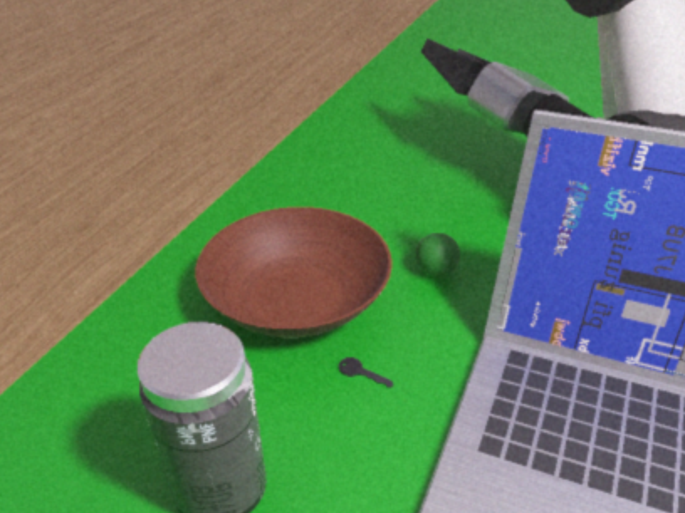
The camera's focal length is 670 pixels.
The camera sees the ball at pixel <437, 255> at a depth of 63.6 cm.
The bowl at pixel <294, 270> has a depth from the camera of 66.7 cm.
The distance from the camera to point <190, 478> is 41.1 cm.
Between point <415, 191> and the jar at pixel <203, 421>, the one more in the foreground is the jar at pixel <203, 421>.
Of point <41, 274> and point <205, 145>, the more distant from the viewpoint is point <205, 145>.
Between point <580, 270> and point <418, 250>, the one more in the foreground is point <580, 270>.
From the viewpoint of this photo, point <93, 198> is 228.3 cm away.
